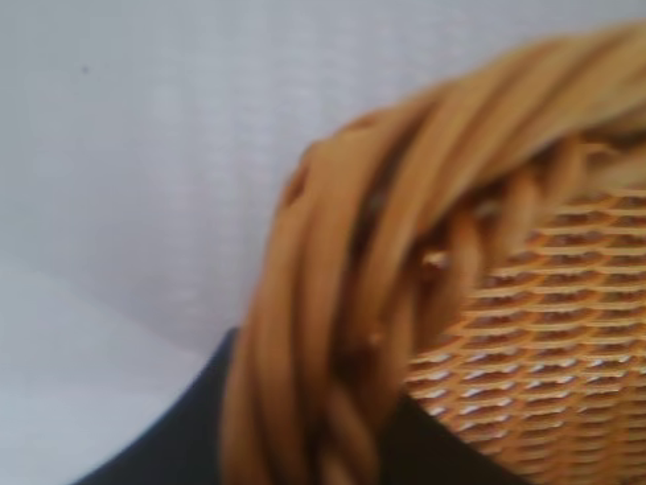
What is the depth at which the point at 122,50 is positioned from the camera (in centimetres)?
18.7

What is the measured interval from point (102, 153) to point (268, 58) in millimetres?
56

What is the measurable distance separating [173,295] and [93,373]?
36 mm

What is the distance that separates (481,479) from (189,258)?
15.4 cm

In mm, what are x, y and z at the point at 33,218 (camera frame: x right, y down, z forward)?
(-84, -7, 196)

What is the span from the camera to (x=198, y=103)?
19.7 centimetres

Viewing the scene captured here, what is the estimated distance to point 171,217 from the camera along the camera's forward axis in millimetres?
207

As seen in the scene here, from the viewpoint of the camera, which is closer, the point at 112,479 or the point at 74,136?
the point at 112,479

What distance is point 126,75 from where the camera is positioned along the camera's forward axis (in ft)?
0.622

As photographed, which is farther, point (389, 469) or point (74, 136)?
point (74, 136)

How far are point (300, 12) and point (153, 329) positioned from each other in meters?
0.108

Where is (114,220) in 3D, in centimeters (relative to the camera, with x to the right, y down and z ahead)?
(-6.2, -0.7, 20.2)

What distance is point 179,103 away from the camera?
0.196m

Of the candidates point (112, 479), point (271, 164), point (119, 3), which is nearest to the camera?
point (112, 479)

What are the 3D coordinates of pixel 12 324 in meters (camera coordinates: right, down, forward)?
(-0.094, 0.025, 0.204)

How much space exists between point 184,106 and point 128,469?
141 mm

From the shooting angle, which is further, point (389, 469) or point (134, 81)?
point (134, 81)

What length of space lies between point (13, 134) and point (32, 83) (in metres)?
0.015

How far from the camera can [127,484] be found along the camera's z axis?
69 mm

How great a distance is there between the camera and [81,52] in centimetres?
18.4

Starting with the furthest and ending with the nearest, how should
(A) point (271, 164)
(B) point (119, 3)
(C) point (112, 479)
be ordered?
(A) point (271, 164) → (B) point (119, 3) → (C) point (112, 479)

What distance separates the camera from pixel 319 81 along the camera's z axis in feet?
0.672

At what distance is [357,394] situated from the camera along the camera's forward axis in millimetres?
93
